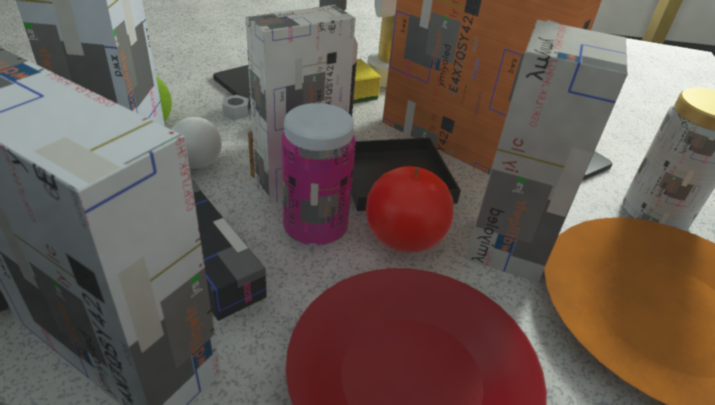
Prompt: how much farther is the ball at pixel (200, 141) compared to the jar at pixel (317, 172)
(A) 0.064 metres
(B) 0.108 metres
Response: (B)

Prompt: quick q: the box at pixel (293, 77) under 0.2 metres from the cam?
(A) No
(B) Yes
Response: (A)

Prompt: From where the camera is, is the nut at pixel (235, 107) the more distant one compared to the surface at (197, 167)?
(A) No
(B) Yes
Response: (B)

